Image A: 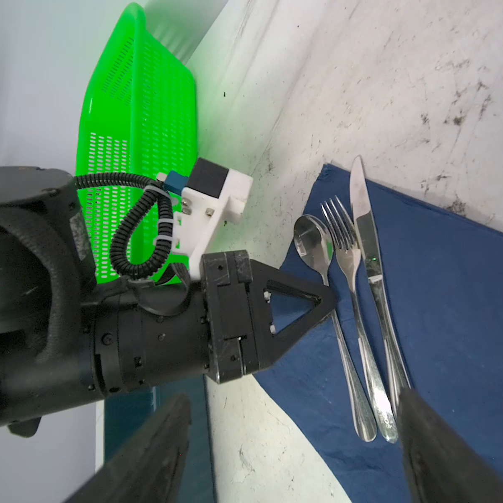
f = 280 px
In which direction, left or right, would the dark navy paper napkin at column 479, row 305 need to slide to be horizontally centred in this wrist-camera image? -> left
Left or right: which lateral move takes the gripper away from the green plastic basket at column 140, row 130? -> right
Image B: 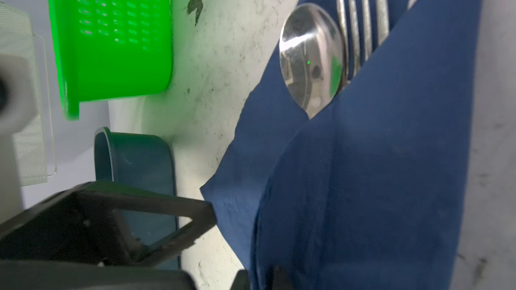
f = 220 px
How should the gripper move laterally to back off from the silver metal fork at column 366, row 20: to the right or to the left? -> left
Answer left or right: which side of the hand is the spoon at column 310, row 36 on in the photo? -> right
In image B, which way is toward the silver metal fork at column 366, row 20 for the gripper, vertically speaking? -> up
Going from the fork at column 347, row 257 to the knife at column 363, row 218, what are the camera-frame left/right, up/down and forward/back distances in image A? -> right: 0.011 m, up: 0.029 m and back: 0.007 m
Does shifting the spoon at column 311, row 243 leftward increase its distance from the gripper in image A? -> no
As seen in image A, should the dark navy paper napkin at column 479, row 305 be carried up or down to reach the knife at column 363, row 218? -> up
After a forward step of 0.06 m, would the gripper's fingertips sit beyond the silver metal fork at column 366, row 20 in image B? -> yes
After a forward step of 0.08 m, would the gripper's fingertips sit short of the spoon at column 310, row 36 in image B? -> no
